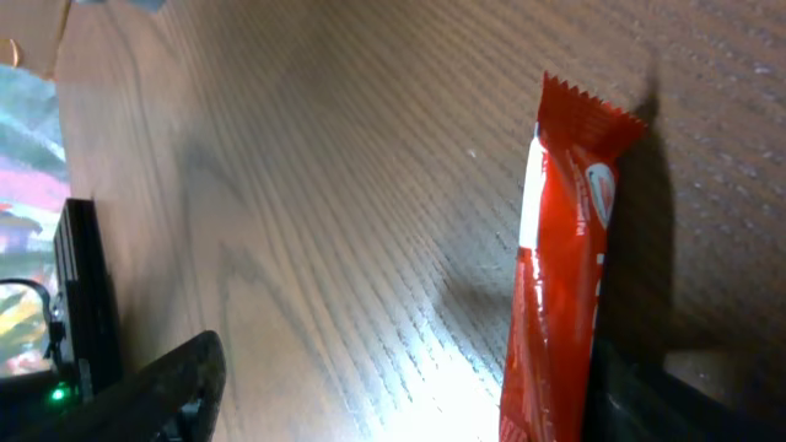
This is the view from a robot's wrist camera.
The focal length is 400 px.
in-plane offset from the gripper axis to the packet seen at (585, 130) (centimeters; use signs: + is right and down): [4.0, -5.4]
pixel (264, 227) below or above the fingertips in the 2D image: above
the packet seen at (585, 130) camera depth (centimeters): 8.1
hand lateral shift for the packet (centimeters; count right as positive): 4.0
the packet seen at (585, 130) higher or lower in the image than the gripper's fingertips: higher
